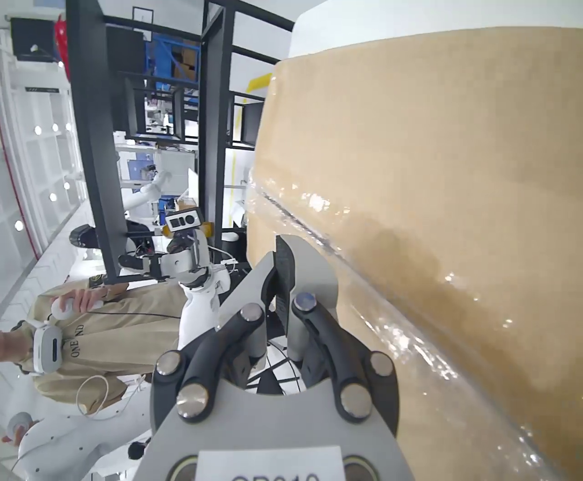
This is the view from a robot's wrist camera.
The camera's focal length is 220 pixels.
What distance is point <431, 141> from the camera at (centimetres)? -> The camera is 9.4 cm from point <431, 141>.
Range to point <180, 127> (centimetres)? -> It's about 144.5 cm away.
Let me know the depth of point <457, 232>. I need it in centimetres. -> The camera is 8.8 cm from point <457, 232>.
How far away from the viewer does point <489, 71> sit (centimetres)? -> I'd estimate 7.2 cm.
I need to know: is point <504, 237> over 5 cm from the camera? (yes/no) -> Yes
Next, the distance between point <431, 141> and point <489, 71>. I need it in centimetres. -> Just about 3.1 cm.
